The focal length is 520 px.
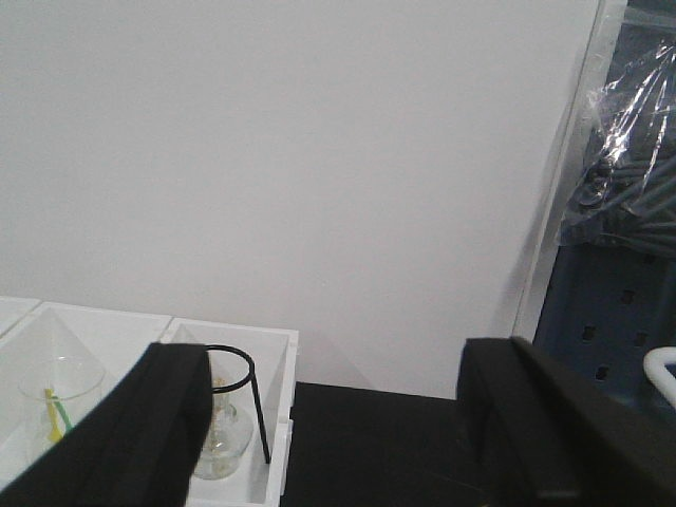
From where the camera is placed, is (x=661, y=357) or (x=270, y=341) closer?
(x=661, y=357)

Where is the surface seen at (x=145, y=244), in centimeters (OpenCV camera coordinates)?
(-25.4, 0.8, 69.0)

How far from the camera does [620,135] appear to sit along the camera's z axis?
22.95 inches

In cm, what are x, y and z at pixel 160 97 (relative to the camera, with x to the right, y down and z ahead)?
(-21.5, -17.1, 63.4)

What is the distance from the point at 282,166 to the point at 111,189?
221mm

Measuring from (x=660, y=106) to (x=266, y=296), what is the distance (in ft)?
1.717

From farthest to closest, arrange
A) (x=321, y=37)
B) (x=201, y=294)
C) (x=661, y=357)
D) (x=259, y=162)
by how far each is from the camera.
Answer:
(x=201, y=294)
(x=259, y=162)
(x=321, y=37)
(x=661, y=357)

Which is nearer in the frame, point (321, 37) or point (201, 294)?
point (321, 37)

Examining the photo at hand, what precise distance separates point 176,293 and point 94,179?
18.1 cm

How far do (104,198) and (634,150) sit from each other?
24.95 inches

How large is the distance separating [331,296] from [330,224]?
102 millimetres

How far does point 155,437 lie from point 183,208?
2.038 ft

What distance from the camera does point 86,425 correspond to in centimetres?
8.4

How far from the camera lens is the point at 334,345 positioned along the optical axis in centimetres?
73.3

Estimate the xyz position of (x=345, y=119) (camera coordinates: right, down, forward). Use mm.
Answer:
(10, -146, 641)

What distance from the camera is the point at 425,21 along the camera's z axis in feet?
1.991

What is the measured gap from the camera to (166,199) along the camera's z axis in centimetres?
67.1

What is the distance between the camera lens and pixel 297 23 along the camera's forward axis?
0.608m

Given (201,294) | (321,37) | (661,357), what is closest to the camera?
(661,357)

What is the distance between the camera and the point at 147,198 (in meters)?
0.671

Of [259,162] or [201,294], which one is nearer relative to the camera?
[259,162]

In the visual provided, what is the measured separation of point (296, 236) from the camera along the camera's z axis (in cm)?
68.5

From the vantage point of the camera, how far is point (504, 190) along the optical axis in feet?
2.189
